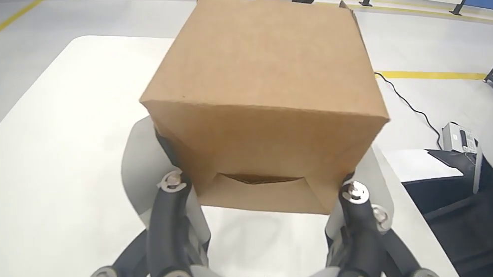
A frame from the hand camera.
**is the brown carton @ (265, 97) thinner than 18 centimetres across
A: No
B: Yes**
B

